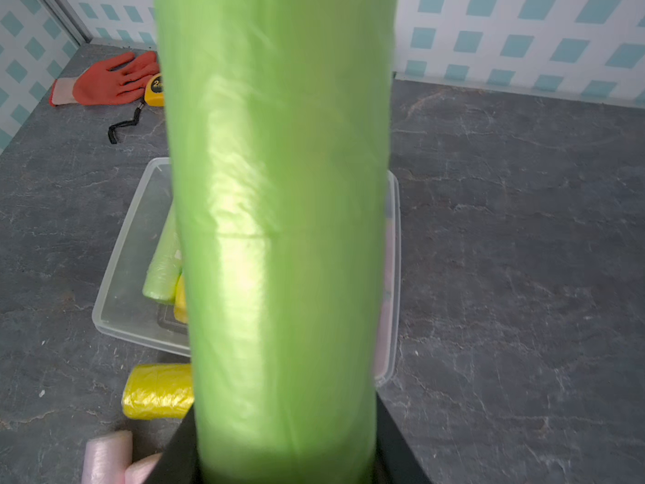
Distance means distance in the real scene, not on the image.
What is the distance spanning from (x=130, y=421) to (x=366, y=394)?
1.269ft

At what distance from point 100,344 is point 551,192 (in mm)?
596

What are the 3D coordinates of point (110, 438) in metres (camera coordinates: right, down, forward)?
(-0.218, 0.188, 0.298)

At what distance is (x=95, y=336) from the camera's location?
37.6 cm

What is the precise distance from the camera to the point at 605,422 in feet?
1.08

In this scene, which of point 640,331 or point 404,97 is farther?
point 404,97

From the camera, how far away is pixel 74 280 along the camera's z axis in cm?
40.5

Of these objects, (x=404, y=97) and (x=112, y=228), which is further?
(x=404, y=97)

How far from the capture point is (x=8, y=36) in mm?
510

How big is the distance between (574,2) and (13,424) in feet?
2.74

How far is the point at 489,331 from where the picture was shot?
0.36m

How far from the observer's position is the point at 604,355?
0.35m

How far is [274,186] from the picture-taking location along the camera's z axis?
5.2 centimetres

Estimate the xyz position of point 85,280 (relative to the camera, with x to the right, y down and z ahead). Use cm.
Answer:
(-33.9, 5.2, 40.4)

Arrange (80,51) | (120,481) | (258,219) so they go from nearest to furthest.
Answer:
1. (258,219)
2. (120,481)
3. (80,51)

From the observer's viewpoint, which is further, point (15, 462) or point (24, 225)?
point (24, 225)

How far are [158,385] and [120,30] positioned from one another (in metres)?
0.69

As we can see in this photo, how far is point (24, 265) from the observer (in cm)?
41.7

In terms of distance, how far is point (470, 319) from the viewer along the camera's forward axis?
366 mm

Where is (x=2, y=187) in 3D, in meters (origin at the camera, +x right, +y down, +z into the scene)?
(-0.565, -0.088, 0.472)

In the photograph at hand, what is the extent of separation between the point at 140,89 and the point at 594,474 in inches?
29.82

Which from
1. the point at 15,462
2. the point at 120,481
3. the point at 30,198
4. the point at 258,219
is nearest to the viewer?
the point at 258,219

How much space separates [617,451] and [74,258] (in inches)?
25.79
